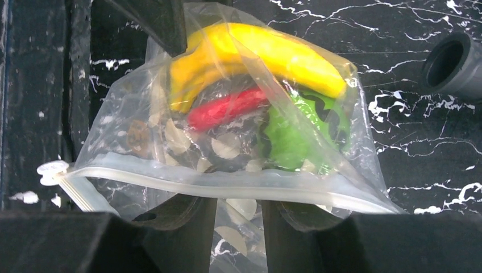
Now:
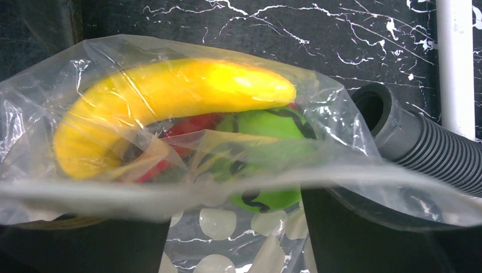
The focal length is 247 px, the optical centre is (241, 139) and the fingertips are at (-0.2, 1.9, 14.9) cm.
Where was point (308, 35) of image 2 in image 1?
[376, 24]
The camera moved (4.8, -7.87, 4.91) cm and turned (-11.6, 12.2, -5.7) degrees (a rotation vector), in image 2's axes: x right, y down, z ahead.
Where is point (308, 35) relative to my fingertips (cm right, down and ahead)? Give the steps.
Match in image 1: (376, 24)
Lens distortion: small
Corrected for the turn = (376, 24) rotated by (11.6, -12.2, 5.7) degrees = (338, -16)
Disparity in y = -16 - 35 = -51 px
Pixels from centre = -16 - 139 = -155 px
Depth = (focal length * move down - pixels from centre * move ahead) / disparity = (247 * (-7.87) - (-155) * 4.91) / (-51) = (-1943.89 - (-761.05)) / (-51) = -1182.84 / (-51) = 23.2 cm
Right of the camera = (x - centre x) * depth / focal length = (308 - 241) * 23.2 / 247 = 6.3 cm
Down from the camera = (y - centre y) * depth / focal length = (35 - 139) * 23.2 / 247 = -9.8 cm
Offset = (right, down, depth) - fingertips = (6.3, -9.8, 23.2) - (-0.2, 1.9, 14.9) = (6.5, -11.7, 8.3) cm
Between the fingers? no
